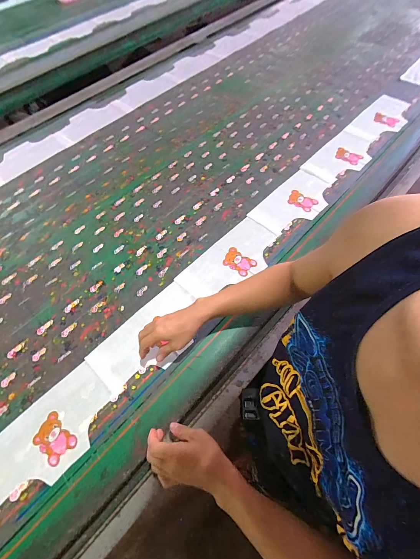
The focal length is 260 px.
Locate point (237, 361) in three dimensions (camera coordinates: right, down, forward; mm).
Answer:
(62, 187, 584)

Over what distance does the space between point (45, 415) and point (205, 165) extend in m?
0.821

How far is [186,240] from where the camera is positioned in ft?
2.387

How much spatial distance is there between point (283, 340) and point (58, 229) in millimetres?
719

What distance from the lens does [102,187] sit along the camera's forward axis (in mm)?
849

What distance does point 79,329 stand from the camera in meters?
0.617

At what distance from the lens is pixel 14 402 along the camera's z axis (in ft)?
1.794

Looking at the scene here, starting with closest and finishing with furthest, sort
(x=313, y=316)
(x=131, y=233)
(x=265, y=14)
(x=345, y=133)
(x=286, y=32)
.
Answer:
(x=313, y=316) → (x=131, y=233) → (x=345, y=133) → (x=286, y=32) → (x=265, y=14)

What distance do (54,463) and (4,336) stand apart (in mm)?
318

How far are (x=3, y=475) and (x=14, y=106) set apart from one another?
1803mm

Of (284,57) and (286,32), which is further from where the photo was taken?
(286,32)

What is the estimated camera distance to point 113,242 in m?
0.734

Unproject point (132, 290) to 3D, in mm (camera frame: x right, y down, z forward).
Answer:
(-202, 29, 666)

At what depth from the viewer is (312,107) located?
3.289 ft

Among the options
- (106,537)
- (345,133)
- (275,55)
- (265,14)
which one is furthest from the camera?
(265,14)

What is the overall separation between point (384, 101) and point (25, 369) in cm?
147.7

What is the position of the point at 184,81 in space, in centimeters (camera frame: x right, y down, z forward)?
(-11.1, -87.5, 113.1)

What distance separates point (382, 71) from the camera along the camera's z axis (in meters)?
1.109

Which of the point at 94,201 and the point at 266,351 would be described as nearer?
the point at 266,351

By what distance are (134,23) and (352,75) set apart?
1290mm

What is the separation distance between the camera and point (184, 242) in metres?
0.723

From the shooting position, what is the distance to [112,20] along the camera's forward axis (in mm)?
1412
